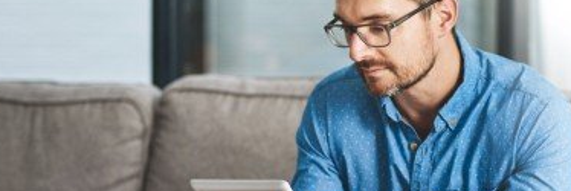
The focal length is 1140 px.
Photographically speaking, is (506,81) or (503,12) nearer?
(506,81)

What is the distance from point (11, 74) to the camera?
3244 mm

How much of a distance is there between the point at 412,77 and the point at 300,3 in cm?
136

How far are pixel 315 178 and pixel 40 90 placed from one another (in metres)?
0.95

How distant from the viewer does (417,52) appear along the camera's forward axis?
5.70 feet

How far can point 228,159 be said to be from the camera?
2414mm

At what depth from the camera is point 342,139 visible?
191 centimetres

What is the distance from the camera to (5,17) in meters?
3.23

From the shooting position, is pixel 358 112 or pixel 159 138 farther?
pixel 159 138

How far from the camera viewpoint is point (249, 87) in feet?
8.30

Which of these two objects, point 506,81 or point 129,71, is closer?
point 506,81

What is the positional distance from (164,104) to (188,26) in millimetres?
641

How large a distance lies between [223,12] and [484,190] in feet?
4.86

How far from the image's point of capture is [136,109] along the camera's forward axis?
2.53 meters

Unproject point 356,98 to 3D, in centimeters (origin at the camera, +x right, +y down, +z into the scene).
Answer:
(12, 1, 194)

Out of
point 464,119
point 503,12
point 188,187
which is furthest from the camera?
point 503,12

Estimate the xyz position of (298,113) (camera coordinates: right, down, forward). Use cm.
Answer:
(3, 4, 242)

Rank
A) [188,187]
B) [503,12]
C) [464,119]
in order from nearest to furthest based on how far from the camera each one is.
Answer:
[464,119] → [188,187] → [503,12]

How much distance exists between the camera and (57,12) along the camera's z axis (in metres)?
3.20

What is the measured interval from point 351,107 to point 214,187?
0.54m

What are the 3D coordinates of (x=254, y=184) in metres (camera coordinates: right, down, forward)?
(-0.04, 0.11, 1.39)

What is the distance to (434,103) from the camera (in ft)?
6.02

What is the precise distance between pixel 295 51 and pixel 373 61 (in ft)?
4.54
